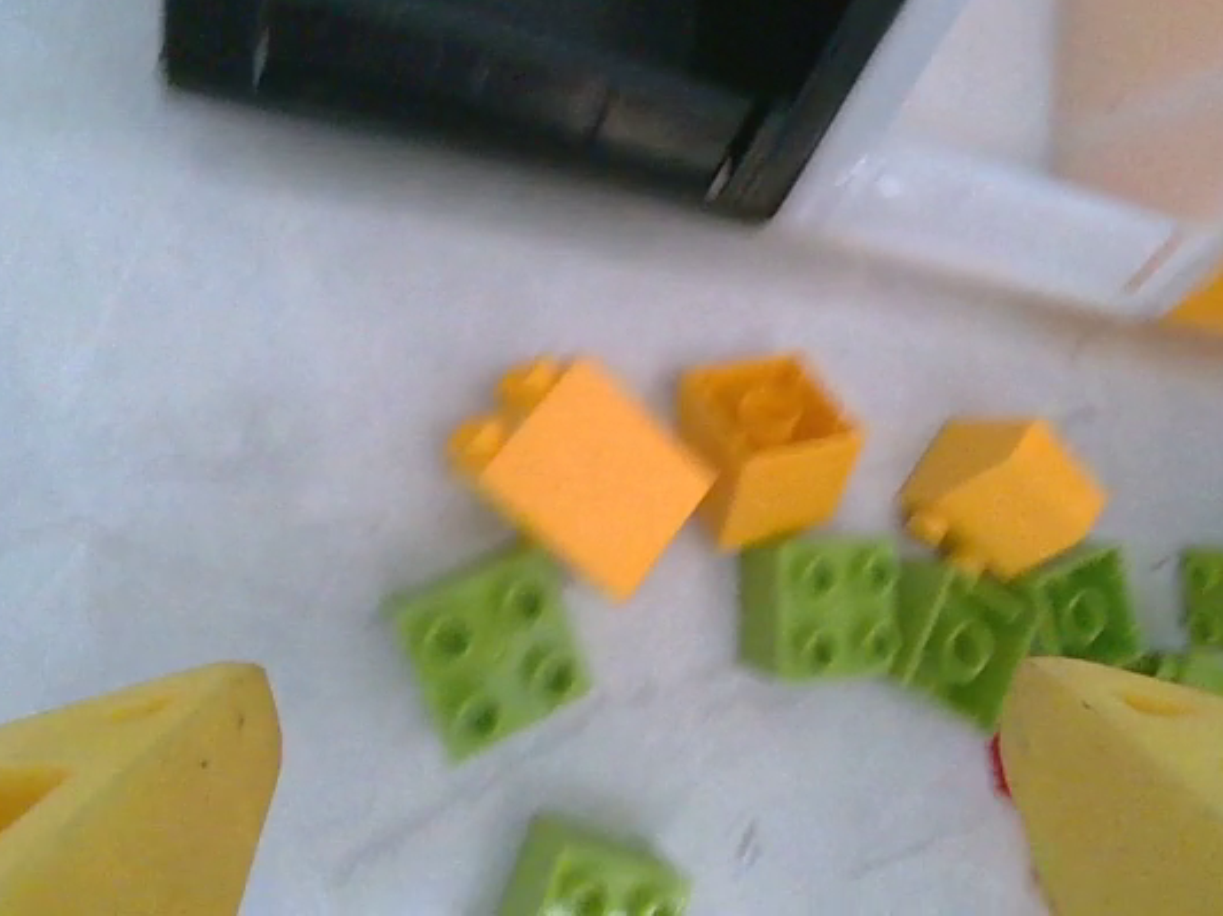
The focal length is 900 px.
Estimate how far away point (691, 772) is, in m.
0.21
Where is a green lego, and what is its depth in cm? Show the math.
Location: (577, 871)
Edges: (517, 865), (671, 865)
Span in pixels = 671 − 517 = 154 px
Physical span ≈ 3.3 cm
Distance = focal length × physical span ÷ span in pixels = 900 × 3.3 ÷ 154 = 19.3 cm
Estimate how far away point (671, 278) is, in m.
0.22
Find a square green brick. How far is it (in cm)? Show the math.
Location: (485, 634)
Edges: (462, 571), (529, 724)
Span in pixels = √((529 − 462)² + (724 − 571)²) = 167 px
Physical span ≈ 3.3 cm
Distance = focal length × physical span ÷ span in pixels = 900 × 3.3 ÷ 167 = 17.8 cm
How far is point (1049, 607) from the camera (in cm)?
23.2
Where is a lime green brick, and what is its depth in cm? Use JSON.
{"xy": [1081, 595], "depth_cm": 23.4}
